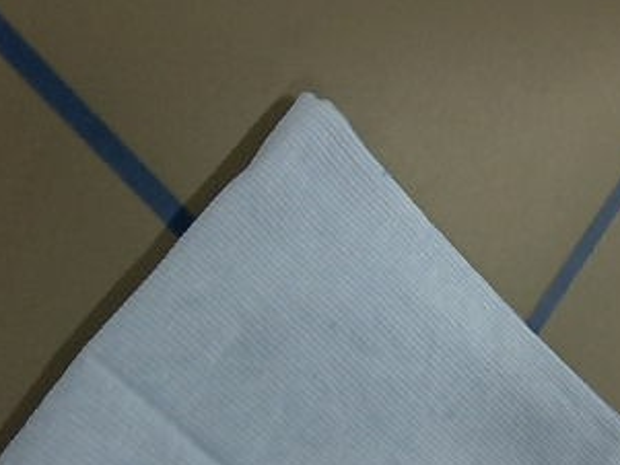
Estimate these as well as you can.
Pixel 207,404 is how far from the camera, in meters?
0.363

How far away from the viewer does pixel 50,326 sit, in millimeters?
337

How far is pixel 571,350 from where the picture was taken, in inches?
17.8

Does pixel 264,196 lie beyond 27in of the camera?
Nope.

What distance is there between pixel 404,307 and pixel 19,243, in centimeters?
15.7

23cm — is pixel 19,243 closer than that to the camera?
Nope.

